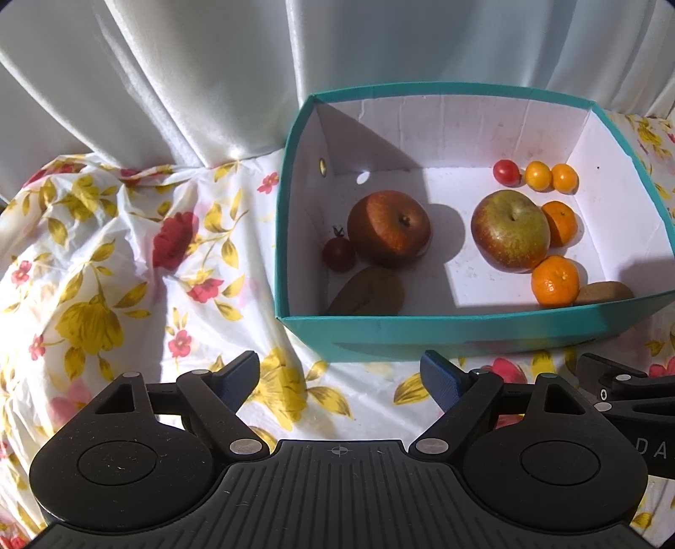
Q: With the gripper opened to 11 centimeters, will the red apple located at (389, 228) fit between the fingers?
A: Yes.
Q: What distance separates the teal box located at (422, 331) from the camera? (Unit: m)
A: 0.16
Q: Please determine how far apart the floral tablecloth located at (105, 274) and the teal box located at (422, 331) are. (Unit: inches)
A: 12
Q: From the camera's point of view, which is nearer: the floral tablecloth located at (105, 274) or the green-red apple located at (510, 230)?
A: green-red apple
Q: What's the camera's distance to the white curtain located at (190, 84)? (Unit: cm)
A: 25
